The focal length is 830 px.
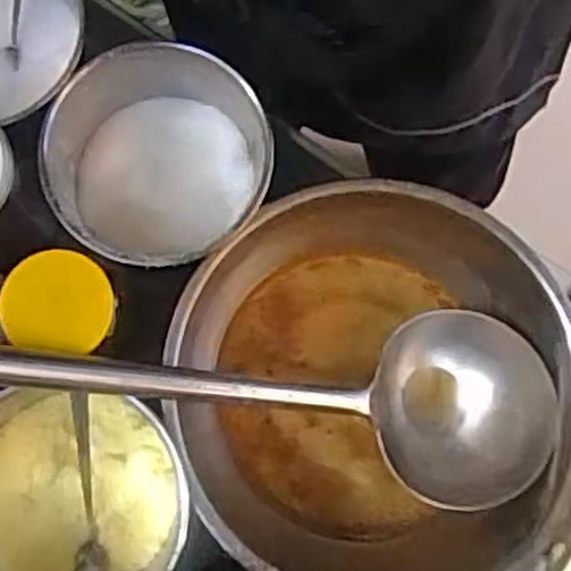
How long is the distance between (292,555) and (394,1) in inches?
15.08

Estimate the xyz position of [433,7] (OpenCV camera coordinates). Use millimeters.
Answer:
(94, -179, 527)

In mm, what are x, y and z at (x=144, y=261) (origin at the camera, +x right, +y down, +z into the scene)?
(-93, -16, 540)

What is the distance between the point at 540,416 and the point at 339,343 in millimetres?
151

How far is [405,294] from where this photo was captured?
66.8 centimetres

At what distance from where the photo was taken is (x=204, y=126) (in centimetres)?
63.0

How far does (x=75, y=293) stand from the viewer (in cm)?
51.8

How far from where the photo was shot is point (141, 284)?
2.115 ft

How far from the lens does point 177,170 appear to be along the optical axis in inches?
24.79

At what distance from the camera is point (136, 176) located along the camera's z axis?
0.632 metres

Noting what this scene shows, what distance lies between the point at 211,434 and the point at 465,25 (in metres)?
0.339

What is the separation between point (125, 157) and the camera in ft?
2.077

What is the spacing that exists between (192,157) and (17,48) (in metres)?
0.161

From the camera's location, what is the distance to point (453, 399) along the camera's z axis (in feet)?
2.057

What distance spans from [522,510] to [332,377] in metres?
0.159

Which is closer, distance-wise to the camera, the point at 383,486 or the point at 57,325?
the point at 57,325

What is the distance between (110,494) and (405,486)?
207 millimetres

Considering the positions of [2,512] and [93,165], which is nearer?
[2,512]

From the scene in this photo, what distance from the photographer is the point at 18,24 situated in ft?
2.001

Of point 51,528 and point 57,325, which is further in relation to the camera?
point 51,528

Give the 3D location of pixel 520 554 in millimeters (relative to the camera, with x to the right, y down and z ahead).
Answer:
(143, 164, 553)
